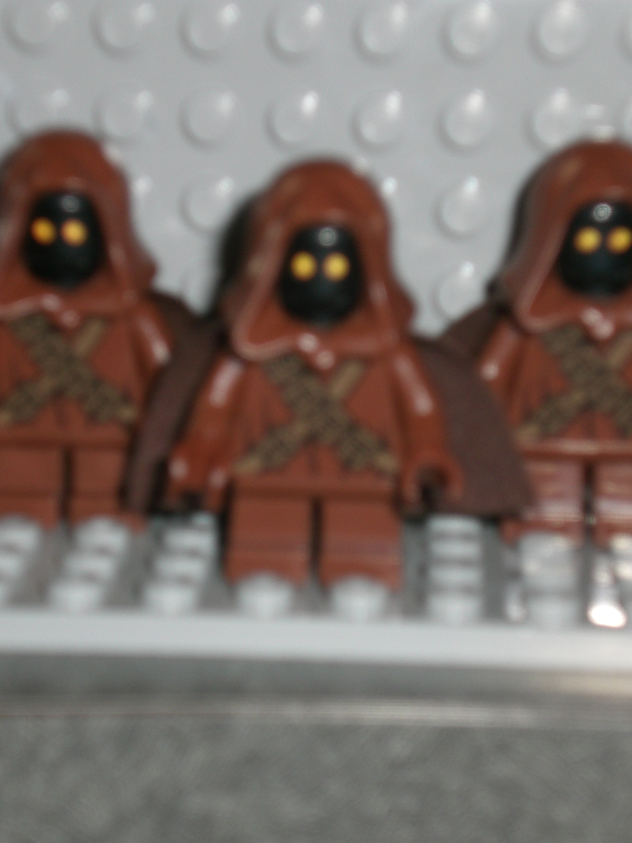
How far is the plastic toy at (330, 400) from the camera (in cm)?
24.0
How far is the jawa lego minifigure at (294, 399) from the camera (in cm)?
24.0
